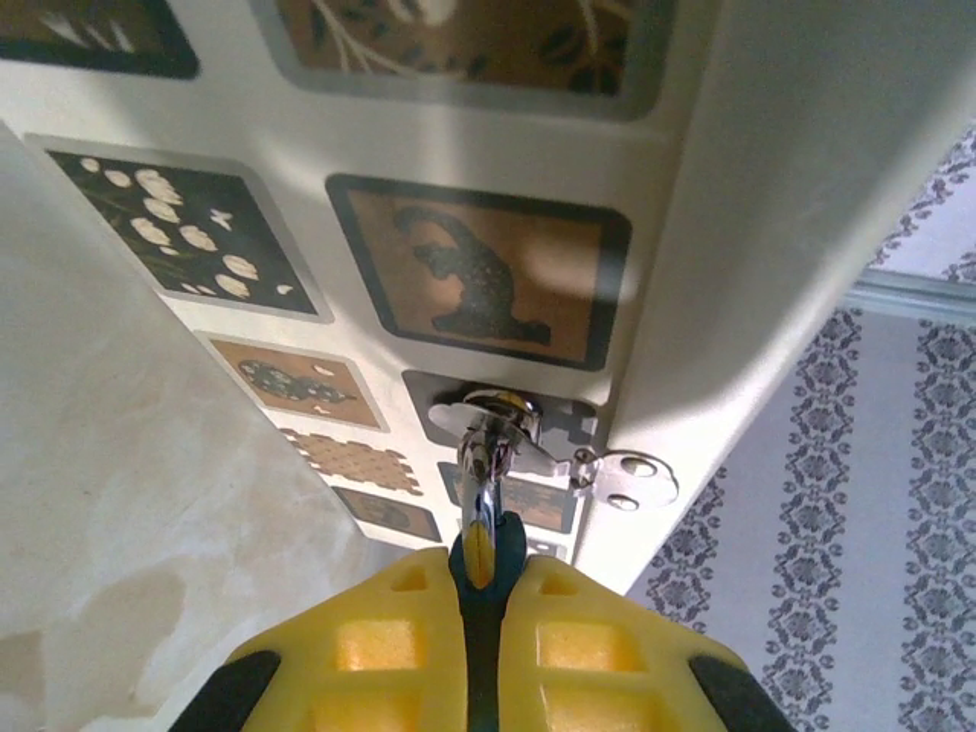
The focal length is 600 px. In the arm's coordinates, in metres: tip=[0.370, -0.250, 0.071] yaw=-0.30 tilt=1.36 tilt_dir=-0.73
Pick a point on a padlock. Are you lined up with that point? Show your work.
Padlock: pixel (490, 412)
Where the gripper would land if it went straight down: (169, 511)
Gap right in the picture: about 0.017 m
Gap up in the picture: about 0.023 m
Picture right, in the arm's axes = (cos(yaw), sin(yaw)) = (cos(-0.30), sin(-0.30)) = (0.955, -0.296)
Picture up, in the arm's axes = (-sin(yaw), cos(yaw)) = (0.296, 0.955)
Move = gap right * picture right + gap up * picture up = 0.017 * (0.955, -0.296) + 0.023 * (0.296, 0.955) = (0.023, 0.017) m
New position = tip + move = (0.370, -0.250) + (0.023, 0.017) = (0.393, -0.233) m
Distance to move = sqrt(0.023^2 + 0.017^2) = 0.029 m
Lined up (within 0.02 m)? 0.029 >= 0.02, so no
